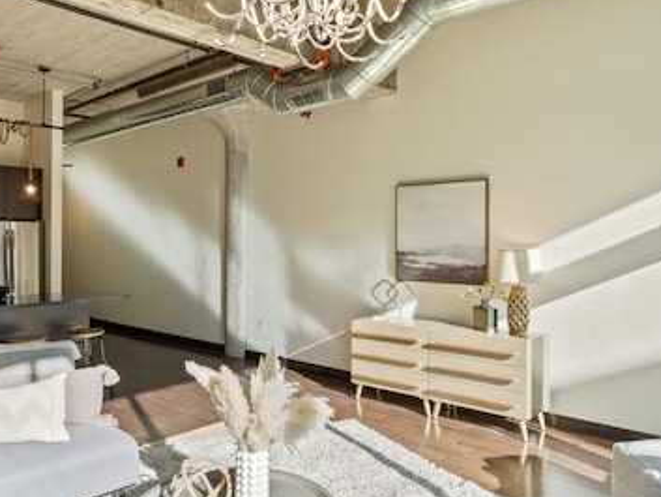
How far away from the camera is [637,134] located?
4.38 metres

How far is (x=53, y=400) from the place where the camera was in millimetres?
2903

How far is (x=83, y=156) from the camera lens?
9885 mm

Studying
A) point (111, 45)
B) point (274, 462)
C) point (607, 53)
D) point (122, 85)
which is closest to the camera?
point (274, 462)

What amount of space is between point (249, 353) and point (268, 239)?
151 centimetres

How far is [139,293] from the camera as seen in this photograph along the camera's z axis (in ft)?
28.7

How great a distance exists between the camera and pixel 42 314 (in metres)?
5.31

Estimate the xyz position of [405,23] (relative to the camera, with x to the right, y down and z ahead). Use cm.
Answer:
(54, -166, 424)

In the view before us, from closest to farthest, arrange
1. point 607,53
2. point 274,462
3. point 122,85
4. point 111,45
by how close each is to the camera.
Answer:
point 274,462 → point 607,53 → point 111,45 → point 122,85

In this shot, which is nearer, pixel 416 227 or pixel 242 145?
pixel 416 227

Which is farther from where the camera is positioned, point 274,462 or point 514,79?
point 514,79

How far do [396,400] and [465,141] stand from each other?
2533 millimetres

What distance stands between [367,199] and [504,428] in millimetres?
2597

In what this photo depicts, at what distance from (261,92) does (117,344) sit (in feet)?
14.6

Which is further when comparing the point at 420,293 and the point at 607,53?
the point at 420,293

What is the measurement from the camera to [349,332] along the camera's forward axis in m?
6.18

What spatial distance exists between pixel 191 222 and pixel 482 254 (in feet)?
14.2

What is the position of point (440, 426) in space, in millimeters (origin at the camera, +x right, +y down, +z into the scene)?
(902, 1473, 4690)

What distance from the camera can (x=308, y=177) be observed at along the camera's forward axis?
6.52 meters

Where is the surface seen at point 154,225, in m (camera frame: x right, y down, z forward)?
(-2.71, -0.34, 8.49)

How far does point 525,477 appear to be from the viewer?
370 centimetres

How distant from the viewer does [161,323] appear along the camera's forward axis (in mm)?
8324

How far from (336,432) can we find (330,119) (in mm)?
3467
